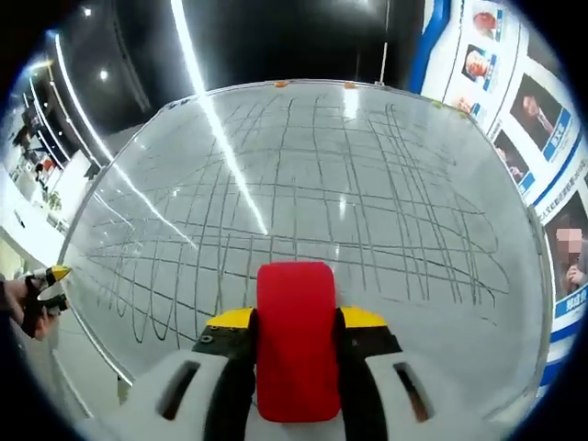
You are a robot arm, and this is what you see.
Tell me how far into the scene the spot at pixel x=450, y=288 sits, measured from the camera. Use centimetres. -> 12 centimetres
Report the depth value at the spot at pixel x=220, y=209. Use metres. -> 0.18 metres
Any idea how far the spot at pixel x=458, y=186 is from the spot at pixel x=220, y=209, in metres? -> 0.28 metres
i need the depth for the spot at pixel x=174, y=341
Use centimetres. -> 12 centimetres
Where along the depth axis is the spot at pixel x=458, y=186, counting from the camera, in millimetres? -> 170 millimetres
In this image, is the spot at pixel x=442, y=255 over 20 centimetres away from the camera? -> no
